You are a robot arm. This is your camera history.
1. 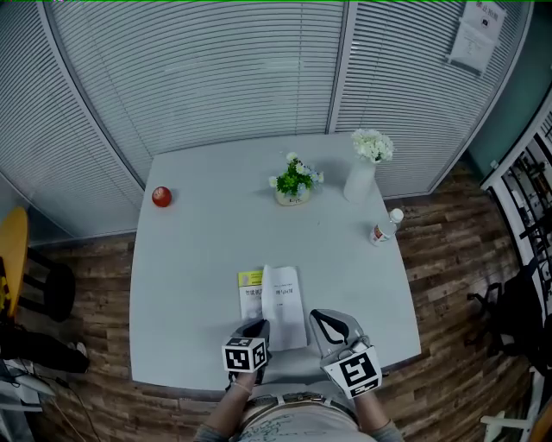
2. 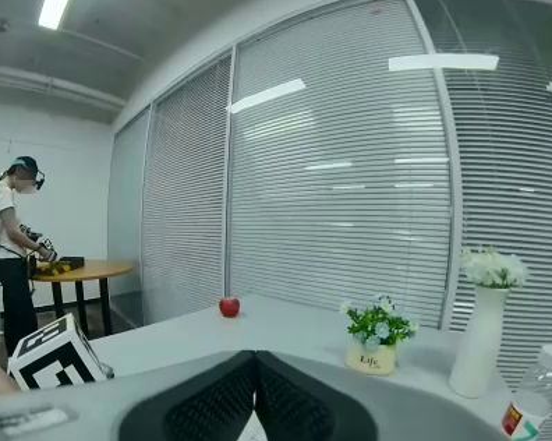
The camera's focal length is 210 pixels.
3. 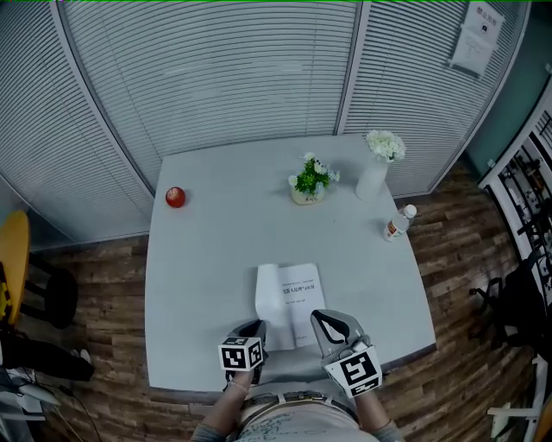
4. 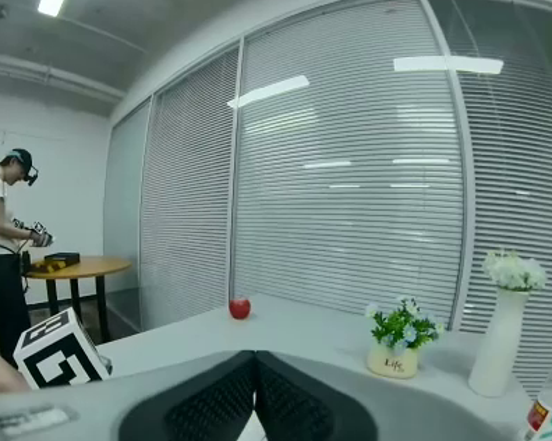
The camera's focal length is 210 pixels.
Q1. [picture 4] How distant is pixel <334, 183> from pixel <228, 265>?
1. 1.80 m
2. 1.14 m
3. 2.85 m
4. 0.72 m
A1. 4

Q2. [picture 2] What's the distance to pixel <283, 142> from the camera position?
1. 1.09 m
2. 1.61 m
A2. 1

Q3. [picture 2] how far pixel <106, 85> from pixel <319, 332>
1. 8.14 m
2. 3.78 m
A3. 2

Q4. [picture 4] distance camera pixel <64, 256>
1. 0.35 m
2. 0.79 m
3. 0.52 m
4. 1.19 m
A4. 4

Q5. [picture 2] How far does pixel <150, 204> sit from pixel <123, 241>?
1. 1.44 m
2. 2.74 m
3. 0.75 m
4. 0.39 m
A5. 3

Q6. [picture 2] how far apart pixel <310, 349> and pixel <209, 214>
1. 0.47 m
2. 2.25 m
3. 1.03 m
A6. 3

